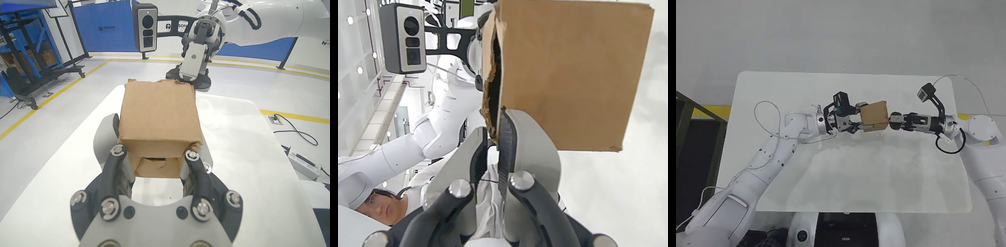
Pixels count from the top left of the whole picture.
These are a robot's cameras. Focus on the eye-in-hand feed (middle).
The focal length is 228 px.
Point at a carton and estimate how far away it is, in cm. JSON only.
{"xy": [572, 75], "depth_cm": 12.3}
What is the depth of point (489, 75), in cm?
13.7
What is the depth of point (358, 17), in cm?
442.4
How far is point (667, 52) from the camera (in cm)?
22.8
